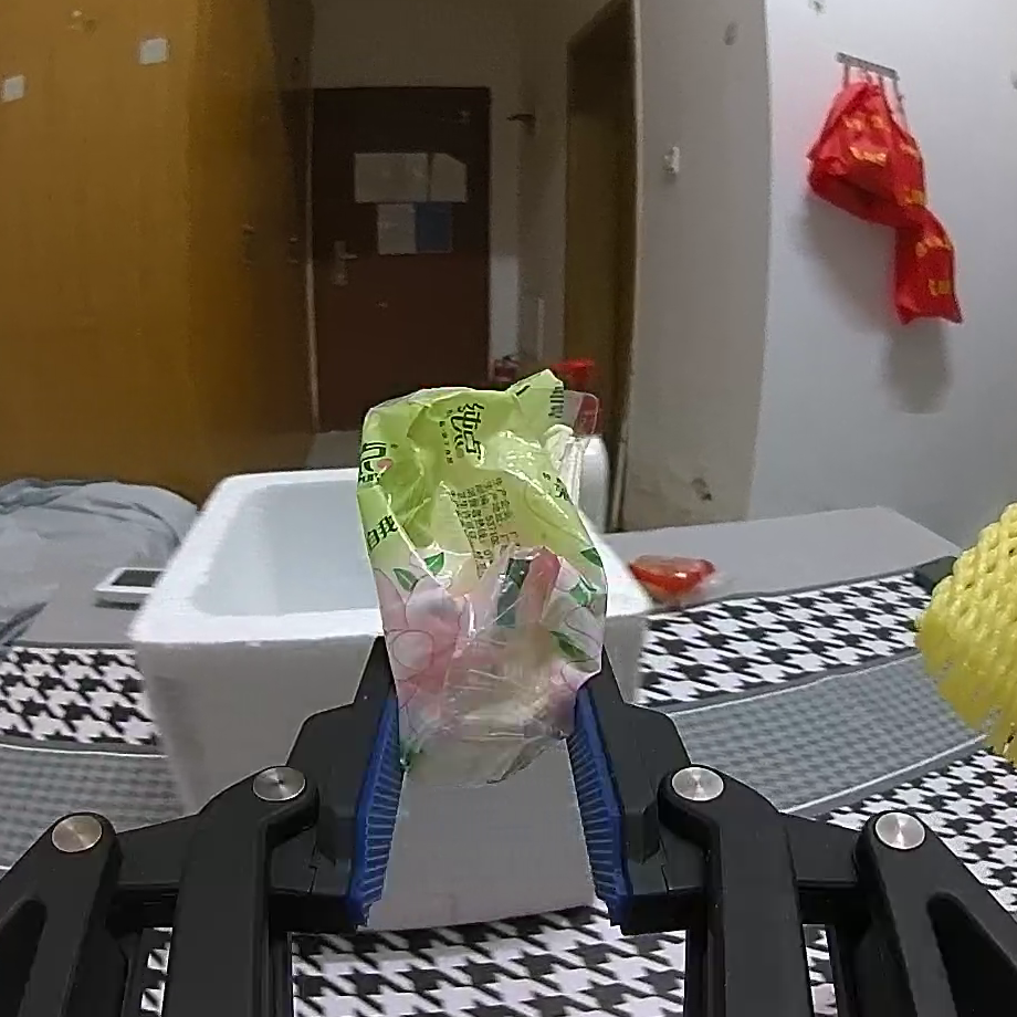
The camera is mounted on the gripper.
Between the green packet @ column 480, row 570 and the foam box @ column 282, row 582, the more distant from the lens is the foam box.
